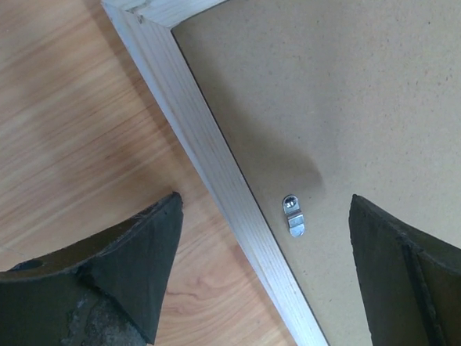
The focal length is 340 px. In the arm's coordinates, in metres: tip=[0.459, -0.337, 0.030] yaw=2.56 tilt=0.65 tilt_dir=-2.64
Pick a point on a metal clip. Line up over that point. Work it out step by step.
Metal clip: at (294, 215)
Where the gripper would land: (253, 188)
Error right in the picture ≈ 0.022 m
Error up in the picture ≈ -0.018 m
Picture right, in the arm's axes = (cos(yaw), sin(yaw)) = (cos(2.56), sin(2.56)) = (-0.836, 0.549)
Picture up, in the arm's axes = (-sin(yaw), cos(yaw)) = (-0.549, -0.836)
Move = error right × picture right + error up × picture up = 0.022 × (-0.836, 0.549) + (-0.018) × (-0.549, -0.836) = (-0.009, 0.027) m
Target = tip + move = (0.459, -0.337) + (-0.009, 0.027) = (0.450, -0.310) m
Length of the move = √((-0.009)² + 0.027²) = 0.028 m
Lined up already (within 0.02 m)? 0.028 ≥ 0.02, so no
